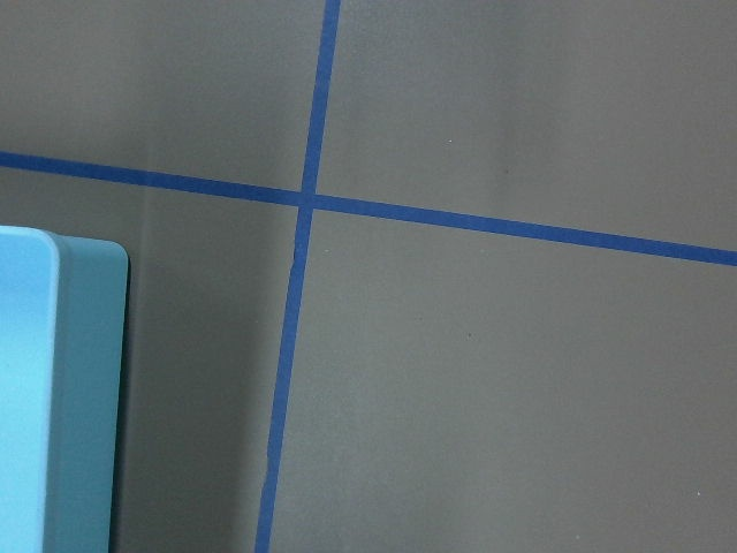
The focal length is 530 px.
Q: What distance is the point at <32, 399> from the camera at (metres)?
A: The z-distance from the camera to the point at <32, 399> is 0.372 m.
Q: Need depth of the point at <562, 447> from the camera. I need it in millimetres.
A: The z-distance from the camera to the point at <562, 447> is 390 mm.
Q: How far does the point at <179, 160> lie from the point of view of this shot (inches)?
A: Measured from the camera, the point at <179, 160> is 14.5 in away.
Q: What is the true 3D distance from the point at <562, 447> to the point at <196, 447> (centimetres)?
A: The real-world distance between the point at <562, 447> and the point at <196, 447> is approximately 26.6 cm.
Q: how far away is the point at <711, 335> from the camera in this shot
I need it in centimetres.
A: Relative to the camera, the point at <711, 335> sits at a depth of 38.6 cm.
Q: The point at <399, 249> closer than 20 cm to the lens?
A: No.
